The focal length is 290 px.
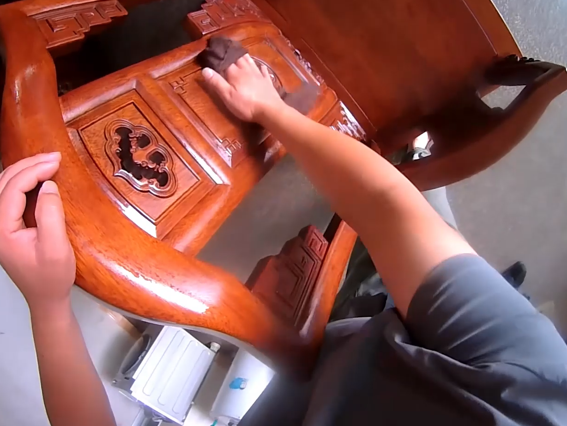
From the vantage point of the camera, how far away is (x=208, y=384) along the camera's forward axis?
1886mm

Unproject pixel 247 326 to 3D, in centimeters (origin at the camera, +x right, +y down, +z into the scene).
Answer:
(-3.9, 12.3, 29.2)

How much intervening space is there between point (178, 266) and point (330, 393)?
188mm

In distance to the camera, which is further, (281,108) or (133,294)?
(281,108)

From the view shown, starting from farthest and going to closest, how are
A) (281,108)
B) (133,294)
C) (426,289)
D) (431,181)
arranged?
(431,181)
(281,108)
(133,294)
(426,289)

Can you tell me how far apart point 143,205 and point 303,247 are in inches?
9.34

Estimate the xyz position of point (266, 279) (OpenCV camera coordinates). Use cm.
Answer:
(-2.2, 8.3, 34.8)

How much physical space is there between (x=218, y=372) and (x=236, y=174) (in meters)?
2.022

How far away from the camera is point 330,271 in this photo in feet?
1.467

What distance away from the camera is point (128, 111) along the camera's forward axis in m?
0.302

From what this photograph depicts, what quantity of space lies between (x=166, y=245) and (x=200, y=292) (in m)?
0.060

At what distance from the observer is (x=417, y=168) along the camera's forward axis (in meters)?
0.504

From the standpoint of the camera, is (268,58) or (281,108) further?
(268,58)

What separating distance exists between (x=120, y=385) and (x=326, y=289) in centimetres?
216.0

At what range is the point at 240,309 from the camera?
0.296 meters

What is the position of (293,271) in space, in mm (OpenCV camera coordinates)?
(14, 81, 389)

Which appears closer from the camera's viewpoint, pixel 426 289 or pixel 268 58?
pixel 426 289

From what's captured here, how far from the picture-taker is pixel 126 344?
2.325m

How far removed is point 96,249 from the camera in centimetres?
22.1

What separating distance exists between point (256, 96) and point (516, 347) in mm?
419

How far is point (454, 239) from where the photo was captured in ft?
0.783

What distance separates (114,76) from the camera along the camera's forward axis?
0.291 metres

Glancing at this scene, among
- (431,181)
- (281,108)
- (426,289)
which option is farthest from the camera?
(431,181)
